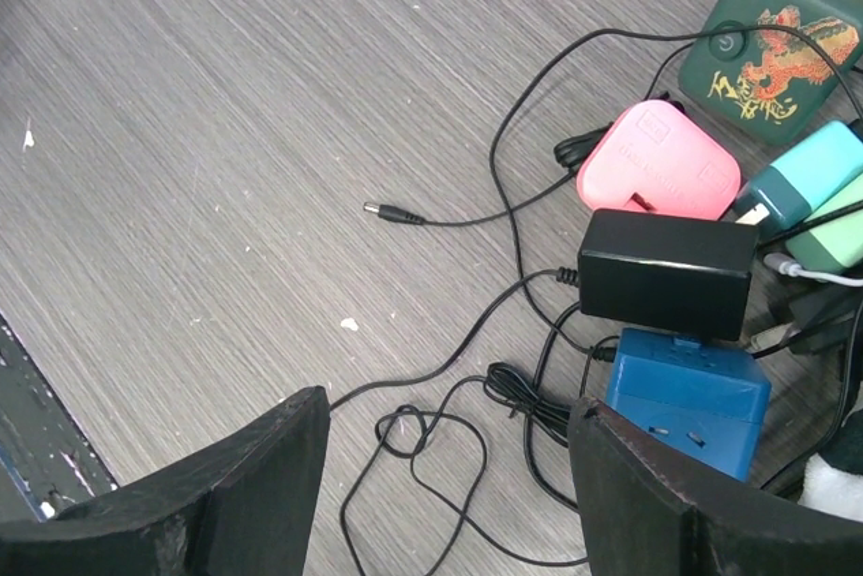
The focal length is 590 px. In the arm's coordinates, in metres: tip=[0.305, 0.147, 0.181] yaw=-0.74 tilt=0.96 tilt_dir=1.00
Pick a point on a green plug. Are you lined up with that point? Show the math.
Green plug: pixel (851, 223)
Spot straight below the gripper: (524, 391)
Error right in the image ≈ 0.137 m
Error up in the image ≈ 0.068 m
Image right, in the arm's axes = (cos(yaw), sin(yaw)) = (cos(-0.74), sin(-0.74)) = (0.738, -0.674)
Image up, in the arm's axes = (-sin(yaw), cos(yaw)) = (0.674, 0.738)
Move = error right · image right + error up · image up = 0.137 · (0.738, -0.674) + 0.068 · (0.674, 0.738) = (0.147, -0.042) m
New position = tip + move = (0.305, 0.147) + (0.147, -0.042) = (0.452, 0.105) m
Distance to move = √(0.147² + (-0.042)²) = 0.153 m
Lined up (within 0.02 m)? 0.153 ≥ 0.02, so no
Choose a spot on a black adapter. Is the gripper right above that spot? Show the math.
Black adapter: pixel (667, 275)
Spot straight below the gripper: (524, 391)
Error right in the image ≈ 0.066 m
Error up in the image ≈ 0.048 m
Image right, in the arm's axes = (cos(yaw), sin(yaw)) = (cos(-0.74), sin(-0.74)) = (0.738, -0.674)
Image up, in the arm's axes = (-sin(yaw), cos(yaw)) = (0.674, 0.738)
Move = error right · image right + error up · image up = 0.066 · (0.738, -0.674) + 0.048 · (0.674, 0.738) = (0.081, -0.009) m
New position = tip + move = (0.305, 0.147) + (0.081, -0.009) = (0.386, 0.138) m
Distance to move = √(0.081² + (-0.009)²) = 0.081 m
Lined up (within 0.02 m)? 0.081 ≥ 0.02, so no
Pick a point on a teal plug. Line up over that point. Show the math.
Teal plug: pixel (803, 168)
Spot straight below the gripper: (524, 391)
Error right in the image ≈ 0.122 m
Error up in the image ≈ 0.093 m
Image right, in the arm's axes = (cos(yaw), sin(yaw)) = (cos(-0.74), sin(-0.74)) = (0.738, -0.674)
Image up, in the arm's axes = (-sin(yaw), cos(yaw)) = (0.674, 0.738)
Move = error right · image right + error up · image up = 0.122 · (0.738, -0.674) + 0.093 · (0.674, 0.738) = (0.153, -0.014) m
New position = tip + move = (0.305, 0.147) + (0.153, -0.014) = (0.458, 0.133) m
Distance to move = √(0.153² + (-0.014)²) = 0.154 m
Already lined up (within 0.02 m)? 0.154 ≥ 0.02, so no
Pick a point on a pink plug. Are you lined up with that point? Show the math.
Pink plug: pixel (657, 163)
Spot straight below the gripper: (524, 391)
Error right in the image ≈ 0.066 m
Error up in the image ≈ 0.105 m
Image right, in the arm's axes = (cos(yaw), sin(yaw)) = (cos(-0.74), sin(-0.74)) = (0.738, -0.674)
Image up, in the arm's axes = (-sin(yaw), cos(yaw)) = (0.674, 0.738)
Move = error right · image right + error up · image up = 0.066 · (0.738, -0.674) + 0.105 · (0.674, 0.738) = (0.119, 0.033) m
New position = tip + move = (0.305, 0.147) + (0.119, 0.033) = (0.424, 0.180) m
Distance to move = √(0.119² + 0.033²) = 0.123 m
Lined up (within 0.02 m)? 0.123 ≥ 0.02, so no
